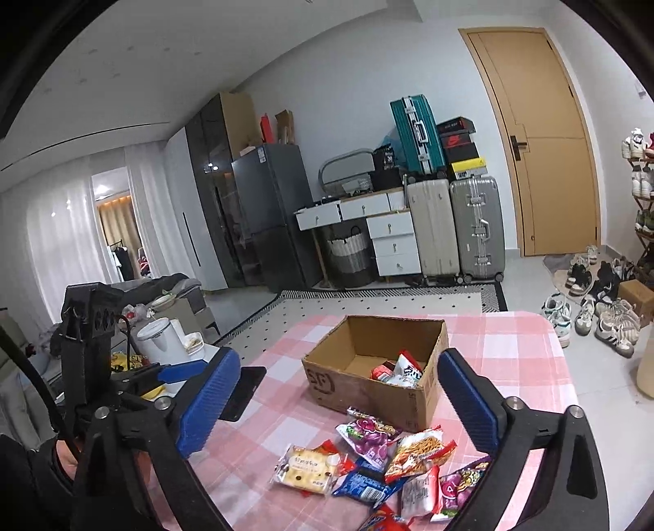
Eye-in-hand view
- the purple packet at (368, 437) vs pixel (313, 253), which is further away
Tell me briefly.
- Pixel (313, 253) sits farther back.
- Which is at less depth: pixel (293, 403) or pixel (265, 280)? Tell me briefly.
- That's pixel (293, 403).
- is pixel (337, 484) closer than 0.5 metres to the camera
- yes
- Depth reading at pixel (276, 211)? Tell me briefly.
- 2.43 metres, roughly.
- Estimate how far pixel (276, 211) lies from the purple packet at (368, 437) in the physical scene. Tell me briefly.
- roughly 2.41 metres
